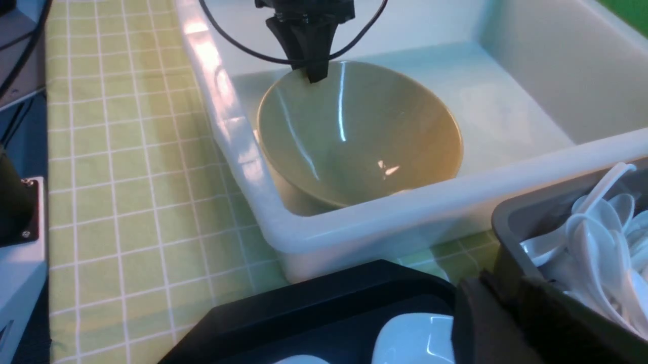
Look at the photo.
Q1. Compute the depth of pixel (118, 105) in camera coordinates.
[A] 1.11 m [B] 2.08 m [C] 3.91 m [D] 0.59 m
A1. D

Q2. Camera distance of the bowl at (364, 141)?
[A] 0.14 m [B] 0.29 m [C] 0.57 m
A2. C

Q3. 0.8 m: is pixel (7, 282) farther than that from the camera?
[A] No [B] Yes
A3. A

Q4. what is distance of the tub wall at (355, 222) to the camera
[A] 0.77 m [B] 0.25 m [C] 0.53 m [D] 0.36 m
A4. D

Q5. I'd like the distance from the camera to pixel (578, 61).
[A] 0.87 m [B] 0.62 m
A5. B

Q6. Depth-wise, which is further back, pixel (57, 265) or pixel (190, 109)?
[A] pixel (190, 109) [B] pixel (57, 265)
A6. A

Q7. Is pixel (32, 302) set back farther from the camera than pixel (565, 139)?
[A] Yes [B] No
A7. B

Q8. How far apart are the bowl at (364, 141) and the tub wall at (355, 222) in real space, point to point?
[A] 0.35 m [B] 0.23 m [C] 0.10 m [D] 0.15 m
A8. B

